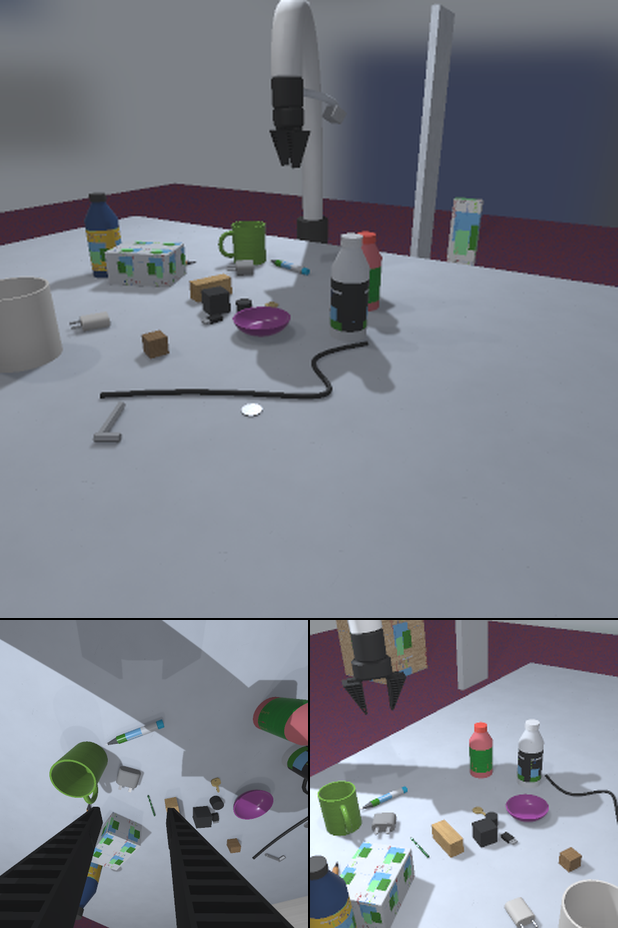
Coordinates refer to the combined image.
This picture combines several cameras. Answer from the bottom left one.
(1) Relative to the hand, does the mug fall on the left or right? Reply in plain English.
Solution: Hmm, left.
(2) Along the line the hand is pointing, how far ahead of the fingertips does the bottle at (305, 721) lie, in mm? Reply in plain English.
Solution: 118 mm ahead.
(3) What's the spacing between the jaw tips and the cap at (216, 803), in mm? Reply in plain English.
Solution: 292 mm in a straight line.
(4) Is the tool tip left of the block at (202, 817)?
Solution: Yep
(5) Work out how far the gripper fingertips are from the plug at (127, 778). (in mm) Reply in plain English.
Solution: 206 mm, roughly.
